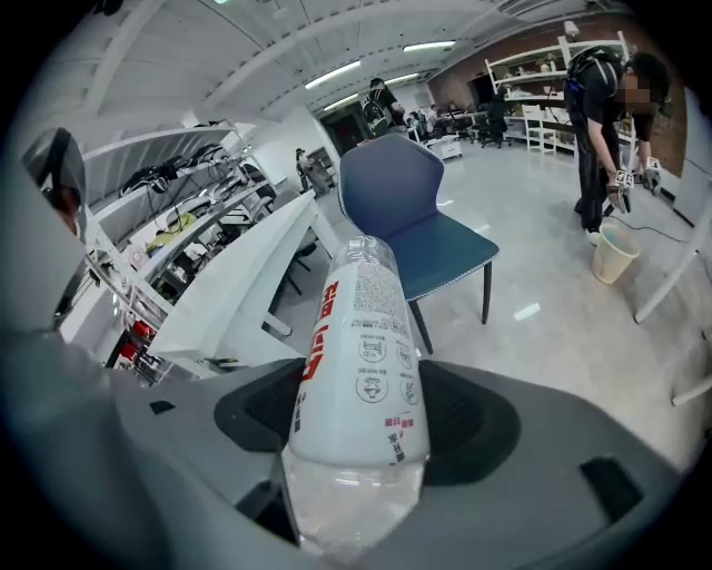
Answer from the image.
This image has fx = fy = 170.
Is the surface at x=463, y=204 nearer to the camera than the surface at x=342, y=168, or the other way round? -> surface at x=342, y=168
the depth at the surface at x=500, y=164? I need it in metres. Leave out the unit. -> 1.75
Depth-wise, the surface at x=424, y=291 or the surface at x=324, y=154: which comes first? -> surface at x=424, y=291
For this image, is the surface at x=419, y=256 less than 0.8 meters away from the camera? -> Yes.
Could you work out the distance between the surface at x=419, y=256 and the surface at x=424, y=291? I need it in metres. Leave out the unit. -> 0.15
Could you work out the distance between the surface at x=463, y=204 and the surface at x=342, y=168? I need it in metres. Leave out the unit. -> 1.39
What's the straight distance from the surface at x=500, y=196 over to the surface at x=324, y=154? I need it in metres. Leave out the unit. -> 4.99
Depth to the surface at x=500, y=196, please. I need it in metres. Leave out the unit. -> 1.27
